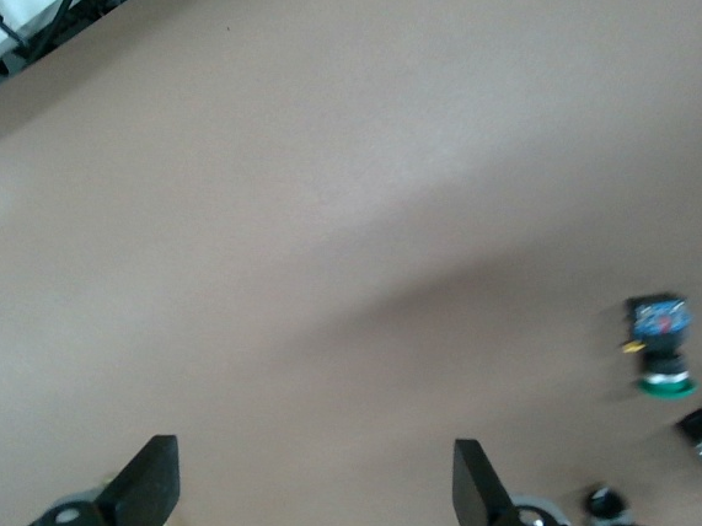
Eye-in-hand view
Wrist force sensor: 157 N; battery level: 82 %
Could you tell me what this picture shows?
It shows a mostly empty, plain surface with two dark gripper fingers at the bottom edge and a few small, partly dark objects toward the right.

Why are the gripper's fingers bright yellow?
They aren't yellow; they're black.

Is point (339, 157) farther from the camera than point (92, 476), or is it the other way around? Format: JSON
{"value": "point (92, 476)"}

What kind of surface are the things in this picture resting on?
They are on a plain, smooth beige surface.

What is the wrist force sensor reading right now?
157 N

